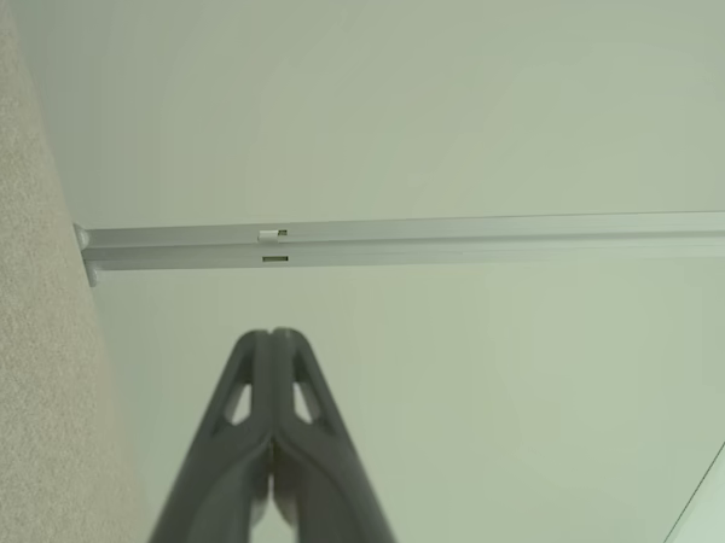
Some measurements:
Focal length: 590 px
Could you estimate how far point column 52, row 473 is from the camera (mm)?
291 mm.
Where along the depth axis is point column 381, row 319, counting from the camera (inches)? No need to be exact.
33 in.
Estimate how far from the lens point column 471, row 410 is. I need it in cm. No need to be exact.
94 cm.
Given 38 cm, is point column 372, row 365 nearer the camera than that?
No.
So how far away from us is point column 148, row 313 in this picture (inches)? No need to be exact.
31 in.
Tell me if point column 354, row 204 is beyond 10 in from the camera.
Yes.
